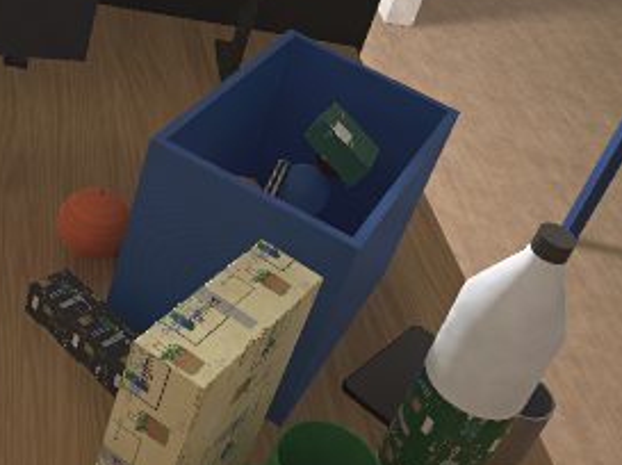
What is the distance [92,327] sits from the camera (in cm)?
98.8

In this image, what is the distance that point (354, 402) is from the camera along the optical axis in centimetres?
107.3

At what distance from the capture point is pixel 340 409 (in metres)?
1.060

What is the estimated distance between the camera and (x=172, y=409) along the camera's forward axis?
73.3 centimetres

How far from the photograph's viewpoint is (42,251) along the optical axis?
3.608 ft

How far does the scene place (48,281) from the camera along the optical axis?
1017mm

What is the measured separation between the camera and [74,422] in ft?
3.094

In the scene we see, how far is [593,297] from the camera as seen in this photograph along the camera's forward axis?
2673 mm

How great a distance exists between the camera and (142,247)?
98.0 centimetres
